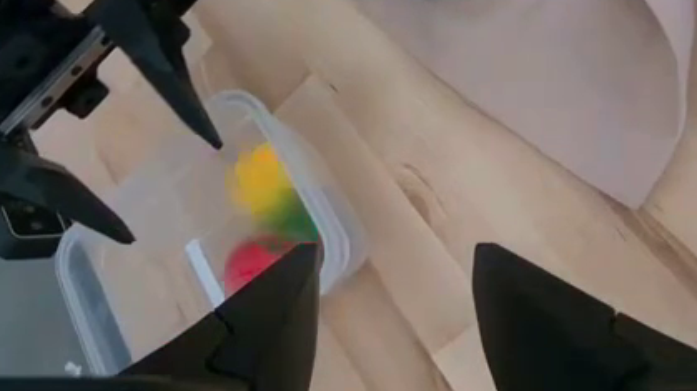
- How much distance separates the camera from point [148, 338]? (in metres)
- 0.407 metres.
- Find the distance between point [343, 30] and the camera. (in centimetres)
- 35.7 centimetres.
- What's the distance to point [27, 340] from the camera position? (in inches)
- 64.2 inches.
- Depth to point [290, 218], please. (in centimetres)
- 32.1 centimetres.
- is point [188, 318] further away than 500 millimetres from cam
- No.
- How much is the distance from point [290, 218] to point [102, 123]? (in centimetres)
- 22.3 centimetres.
